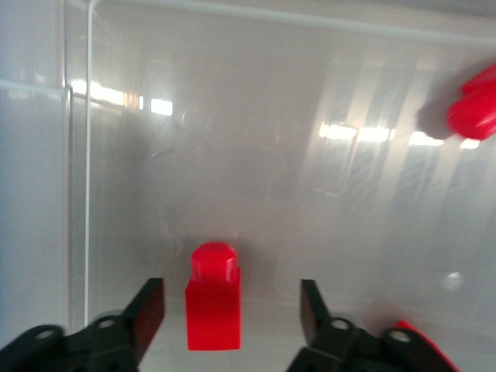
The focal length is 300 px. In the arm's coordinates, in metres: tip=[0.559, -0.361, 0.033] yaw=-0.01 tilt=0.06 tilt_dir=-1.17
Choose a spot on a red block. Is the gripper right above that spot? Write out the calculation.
Red block: at (213, 306)
Spot straight below the gripper: (231, 302)
Offset right in the image ~ -0.010 m
Offset up in the image ~ -0.001 m
Image right, in the arm's axes = (cos(yaw), sin(yaw)) = (cos(-0.01), sin(-0.01)) = (1.000, -0.010)
Image up, in the arm's axes = (-sin(yaw), cos(yaw)) = (0.010, 1.000)
Move = offset right * image right + offset up * image up = -0.010 * (1.000, -0.010) + (-0.001) * (0.010, 1.000) = (-0.010, -0.001) m
Goal = tip + move = (0.559, -0.361) + (-0.010, -0.001) = (0.549, -0.362) m
Distance to move = sqrt((-0.010)**2 + (-0.001)**2) = 0.010 m
Lined up (within 0.02 m)? 0.010 < 0.02, so yes
